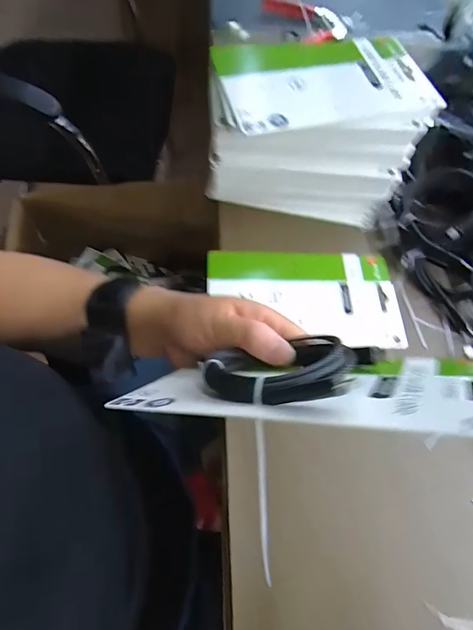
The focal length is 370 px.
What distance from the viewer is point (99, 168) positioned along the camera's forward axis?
0.776 meters

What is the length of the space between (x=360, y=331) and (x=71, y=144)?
646 millimetres

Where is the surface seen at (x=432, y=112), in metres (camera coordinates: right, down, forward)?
(0.166, -0.172, 0.315)

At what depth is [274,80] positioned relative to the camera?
1.022ft

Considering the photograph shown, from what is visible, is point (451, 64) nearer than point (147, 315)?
No

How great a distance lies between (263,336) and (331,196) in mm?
224

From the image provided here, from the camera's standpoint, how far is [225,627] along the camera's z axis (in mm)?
245

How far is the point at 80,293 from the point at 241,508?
220mm

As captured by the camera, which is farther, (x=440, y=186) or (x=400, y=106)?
(x=440, y=186)

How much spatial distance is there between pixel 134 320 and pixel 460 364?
0.280 meters

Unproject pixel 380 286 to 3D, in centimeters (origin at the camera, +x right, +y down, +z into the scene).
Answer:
(14.2, -2.8, 36.4)

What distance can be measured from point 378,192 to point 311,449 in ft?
0.848

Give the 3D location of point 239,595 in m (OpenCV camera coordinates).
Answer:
(0.002, 0.214, 0.282)

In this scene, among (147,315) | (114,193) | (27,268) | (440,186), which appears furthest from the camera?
(114,193)

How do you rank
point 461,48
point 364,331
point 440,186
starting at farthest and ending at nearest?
point 461,48 → point 440,186 → point 364,331

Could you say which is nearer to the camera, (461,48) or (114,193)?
(461,48)

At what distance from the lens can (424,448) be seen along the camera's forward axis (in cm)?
30.1

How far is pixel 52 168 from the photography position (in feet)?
2.553

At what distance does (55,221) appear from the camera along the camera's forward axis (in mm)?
789

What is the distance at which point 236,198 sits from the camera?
38.3 centimetres

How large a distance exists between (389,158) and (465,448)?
26.1 centimetres

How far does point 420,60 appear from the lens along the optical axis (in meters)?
0.503

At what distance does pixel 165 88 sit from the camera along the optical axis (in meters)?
0.948
